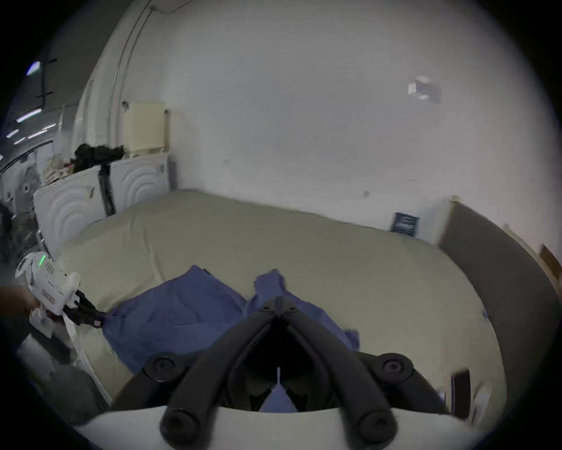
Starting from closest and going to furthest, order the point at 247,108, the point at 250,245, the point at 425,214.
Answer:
the point at 250,245
the point at 425,214
the point at 247,108

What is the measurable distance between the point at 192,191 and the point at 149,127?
73.3 cm

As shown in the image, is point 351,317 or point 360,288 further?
point 360,288

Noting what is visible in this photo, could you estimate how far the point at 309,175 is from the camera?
0.98 meters

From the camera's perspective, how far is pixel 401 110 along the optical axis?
63.9cm

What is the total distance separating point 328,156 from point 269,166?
380 mm

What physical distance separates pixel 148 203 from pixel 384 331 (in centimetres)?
141.4

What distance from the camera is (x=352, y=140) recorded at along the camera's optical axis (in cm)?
81.7

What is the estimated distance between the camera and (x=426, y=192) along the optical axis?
754 mm

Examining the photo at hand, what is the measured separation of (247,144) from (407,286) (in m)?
1.16

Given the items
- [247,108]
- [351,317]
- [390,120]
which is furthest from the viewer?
[247,108]

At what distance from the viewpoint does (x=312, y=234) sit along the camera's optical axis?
754mm

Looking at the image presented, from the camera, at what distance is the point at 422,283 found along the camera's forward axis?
0.45 meters

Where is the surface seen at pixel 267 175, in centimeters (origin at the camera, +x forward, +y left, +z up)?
(106.8, 8.9, 32.7)

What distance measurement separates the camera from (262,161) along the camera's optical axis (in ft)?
3.42

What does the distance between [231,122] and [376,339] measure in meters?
1.34

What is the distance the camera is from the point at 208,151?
1.14 meters

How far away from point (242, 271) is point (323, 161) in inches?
30.37

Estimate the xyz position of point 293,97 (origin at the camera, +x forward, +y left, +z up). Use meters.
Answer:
(0.815, -0.075, 0.777)

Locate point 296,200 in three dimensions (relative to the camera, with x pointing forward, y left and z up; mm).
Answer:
(1065, -99, 162)

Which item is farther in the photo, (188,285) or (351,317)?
(188,285)

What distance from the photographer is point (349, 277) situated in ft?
1.62

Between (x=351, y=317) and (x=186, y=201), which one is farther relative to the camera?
(x=186, y=201)
